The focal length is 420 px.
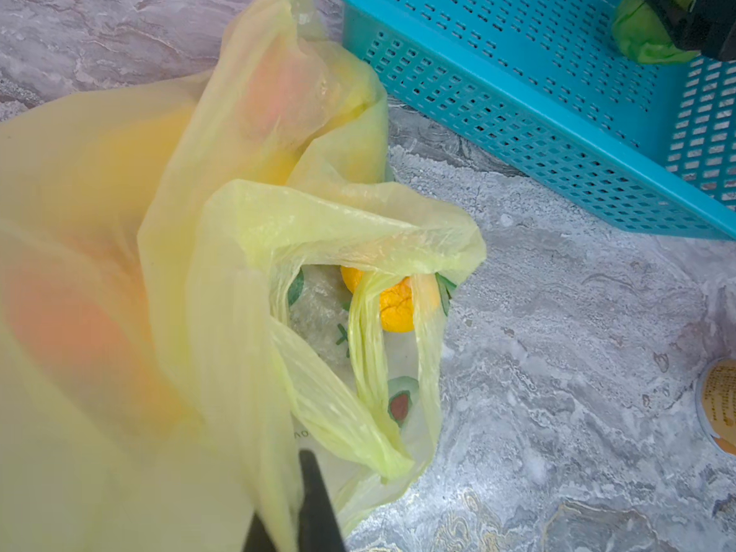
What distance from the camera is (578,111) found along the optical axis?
1.266 feet

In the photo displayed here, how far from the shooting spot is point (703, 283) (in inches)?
16.48

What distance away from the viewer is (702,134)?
38.2 cm

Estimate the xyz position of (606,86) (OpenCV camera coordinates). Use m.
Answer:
(0.204, -0.158, 0.397)

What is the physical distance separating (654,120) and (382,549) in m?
0.397

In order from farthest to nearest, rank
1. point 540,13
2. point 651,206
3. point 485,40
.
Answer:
point 540,13, point 485,40, point 651,206

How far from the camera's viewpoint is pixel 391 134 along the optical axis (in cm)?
33.2

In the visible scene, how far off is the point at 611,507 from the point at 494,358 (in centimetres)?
13.4

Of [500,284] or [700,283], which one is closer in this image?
[500,284]

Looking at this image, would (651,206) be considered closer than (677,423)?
Yes

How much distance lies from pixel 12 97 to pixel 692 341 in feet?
1.830

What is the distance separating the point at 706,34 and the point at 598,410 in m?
0.258

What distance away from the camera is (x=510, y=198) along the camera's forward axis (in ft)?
1.189

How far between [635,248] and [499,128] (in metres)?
0.176

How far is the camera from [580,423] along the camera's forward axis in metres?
0.364

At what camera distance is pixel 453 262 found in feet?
0.670

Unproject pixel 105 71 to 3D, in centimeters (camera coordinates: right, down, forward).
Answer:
(-18.8, -13.7, 26.0)

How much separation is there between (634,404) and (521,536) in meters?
0.134

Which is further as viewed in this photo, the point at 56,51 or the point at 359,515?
the point at 56,51

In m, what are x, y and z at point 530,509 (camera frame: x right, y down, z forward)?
(0.111, 0.155, 0.343)

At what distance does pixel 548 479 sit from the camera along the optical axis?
350mm

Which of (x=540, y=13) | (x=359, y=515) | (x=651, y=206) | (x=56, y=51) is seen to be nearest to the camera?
(x=359, y=515)

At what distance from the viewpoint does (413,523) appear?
0.312m
